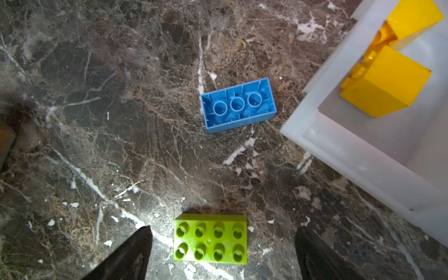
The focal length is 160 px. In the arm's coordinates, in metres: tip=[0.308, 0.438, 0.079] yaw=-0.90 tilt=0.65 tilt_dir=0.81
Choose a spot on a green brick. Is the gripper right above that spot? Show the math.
Green brick: at (210, 237)
Spot straight below the gripper: (226, 214)
Gap right in the image ≈ -0.012 m
Gap up in the image ≈ -0.016 m
Image right, in the arm's axes = (cos(yaw), sin(yaw)) = (cos(-0.90), sin(-0.90)) = (0.622, -0.783)
Image up, in the arm's axes = (-sin(yaw), cos(yaw)) = (0.783, 0.622)
Move = gap right × image right + gap up × image up = -0.012 × (0.622, -0.783) + (-0.016) × (0.783, 0.622) = (-0.020, -0.001) m
Target = tip + move = (0.308, 0.438) + (-0.020, -0.001) = (0.288, 0.437) m
Length of the move = √((-0.020)² + (-0.001)²) = 0.02002 m
Lined up (within 0.02 m)? 0.02002 ≥ 0.02, so no
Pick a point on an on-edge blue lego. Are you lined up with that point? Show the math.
On-edge blue lego: at (240, 105)
Spot straight below the gripper: (226, 214)
Gap right in the image ≈ 0.015 m
Gap up in the image ≈ 0.094 m
Image right, in the arm's axes = (cos(yaw), sin(yaw)) = (cos(-0.90), sin(-0.90)) = (0.622, -0.783)
Image up, in the arm's axes = (-sin(yaw), cos(yaw)) = (0.783, 0.622)
Move = gap right × image right + gap up × image up = 0.015 × (0.622, -0.783) + 0.094 × (0.783, 0.622) = (0.083, 0.047) m
Target = tip + move = (0.308, 0.438) + (0.083, 0.047) = (0.391, 0.485) m
Length of the move = √(0.083² + 0.047²) = 0.095 m
Lined up (within 0.02 m)? 0.095 ≥ 0.02, so no
